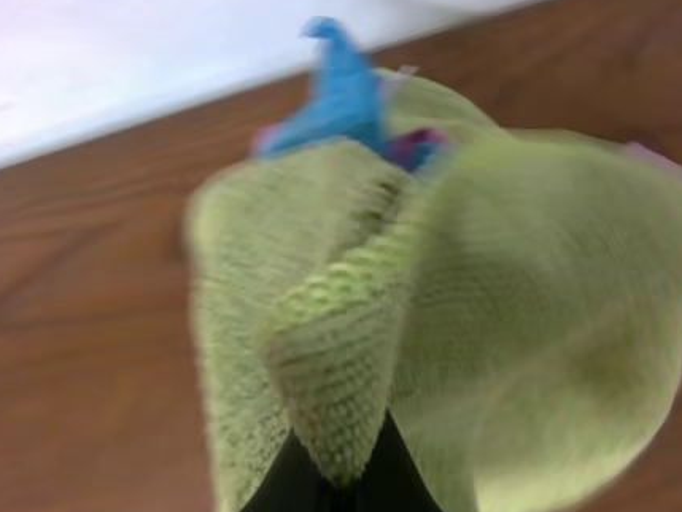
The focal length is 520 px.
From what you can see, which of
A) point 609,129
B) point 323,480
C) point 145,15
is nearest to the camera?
point 323,480

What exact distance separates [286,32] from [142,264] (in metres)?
0.171

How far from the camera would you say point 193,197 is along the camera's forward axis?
322 mm

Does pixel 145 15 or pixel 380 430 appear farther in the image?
pixel 145 15

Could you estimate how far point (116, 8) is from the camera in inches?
11.58

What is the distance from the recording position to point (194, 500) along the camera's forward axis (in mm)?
273

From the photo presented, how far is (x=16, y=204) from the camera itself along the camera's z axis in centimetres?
35.2

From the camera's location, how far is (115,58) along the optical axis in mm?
323

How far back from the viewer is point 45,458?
0.297 metres

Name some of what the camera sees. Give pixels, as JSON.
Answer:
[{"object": "blue cloth", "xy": [339, 93]}]

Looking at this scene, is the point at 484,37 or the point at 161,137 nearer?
the point at 484,37

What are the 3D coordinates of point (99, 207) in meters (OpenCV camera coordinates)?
(-0.158, -0.032, 0.336)

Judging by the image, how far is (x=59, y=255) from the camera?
0.332m

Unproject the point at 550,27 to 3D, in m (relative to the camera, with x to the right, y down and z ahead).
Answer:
(0.124, -0.134, 0.300)

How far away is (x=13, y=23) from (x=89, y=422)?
235mm

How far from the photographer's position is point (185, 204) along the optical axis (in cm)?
32.2

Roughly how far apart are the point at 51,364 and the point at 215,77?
210 millimetres

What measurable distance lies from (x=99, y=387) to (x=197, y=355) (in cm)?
6.4
